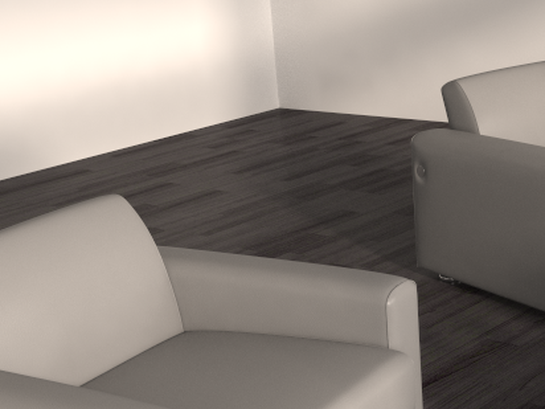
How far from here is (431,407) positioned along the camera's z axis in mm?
3201

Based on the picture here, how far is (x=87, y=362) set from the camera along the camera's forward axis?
261cm

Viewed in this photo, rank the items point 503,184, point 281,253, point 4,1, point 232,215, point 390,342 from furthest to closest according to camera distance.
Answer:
1. point 4,1
2. point 232,215
3. point 281,253
4. point 503,184
5. point 390,342

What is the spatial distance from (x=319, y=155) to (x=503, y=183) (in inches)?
108

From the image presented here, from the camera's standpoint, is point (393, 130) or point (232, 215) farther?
point (393, 130)

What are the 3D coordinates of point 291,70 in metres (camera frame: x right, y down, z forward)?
(0.13, -0.89, 7.90)

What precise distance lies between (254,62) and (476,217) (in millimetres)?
4120

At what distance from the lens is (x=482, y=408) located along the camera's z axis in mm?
3164

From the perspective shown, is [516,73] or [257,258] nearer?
[257,258]

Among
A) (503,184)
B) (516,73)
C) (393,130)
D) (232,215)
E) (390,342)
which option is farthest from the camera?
(393,130)

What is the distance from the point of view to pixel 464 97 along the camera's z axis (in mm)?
4123

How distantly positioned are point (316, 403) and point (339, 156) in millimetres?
4173

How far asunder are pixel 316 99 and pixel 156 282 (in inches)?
200

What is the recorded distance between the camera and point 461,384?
3331 millimetres

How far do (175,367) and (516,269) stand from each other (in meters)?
1.60

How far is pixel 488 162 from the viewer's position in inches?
151

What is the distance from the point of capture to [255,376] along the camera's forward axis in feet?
8.05

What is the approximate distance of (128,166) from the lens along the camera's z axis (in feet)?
21.7

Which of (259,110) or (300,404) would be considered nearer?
(300,404)

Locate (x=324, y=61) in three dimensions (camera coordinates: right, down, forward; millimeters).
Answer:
(342, -924, 7679)

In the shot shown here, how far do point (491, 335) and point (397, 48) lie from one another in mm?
3810

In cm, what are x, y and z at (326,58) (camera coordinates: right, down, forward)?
(35, -94, 766)

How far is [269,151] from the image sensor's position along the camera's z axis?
6696 mm
